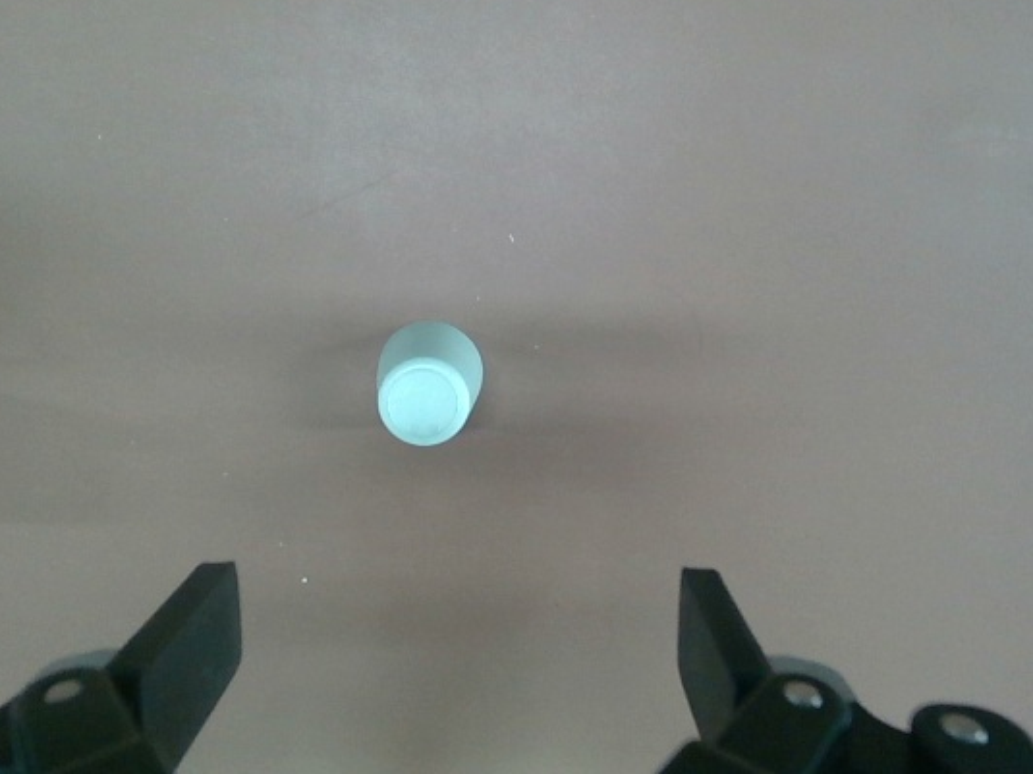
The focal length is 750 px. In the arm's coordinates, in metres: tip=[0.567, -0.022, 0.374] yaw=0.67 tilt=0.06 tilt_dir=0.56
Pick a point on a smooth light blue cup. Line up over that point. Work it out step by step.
Smooth light blue cup: pixel (427, 363)
Spot straight below the gripper: (467, 335)
Error right in the picture ≈ -0.023 m
Error up in the picture ≈ -0.005 m
Picture right, in the arm's axes = (cos(yaw), sin(yaw)) = (cos(0.67), sin(0.67)) = (0.784, 0.621)
Picture up, in the arm's axes = (-sin(yaw), cos(yaw)) = (-0.621, 0.784)
Move = error right × picture right + error up × picture up = -0.023 × (0.784, 0.621) + (-0.005) × (-0.621, 0.784) = (-0.015, -0.018) m
New position = tip + move = (0.567, -0.022) + (-0.015, -0.018) = (0.552, -0.040) m
Distance to move = √((-0.015)² + (-0.018)²) = 0.023 m
Lined up already (within 0.02 m)? 0.023 ≥ 0.02, so no
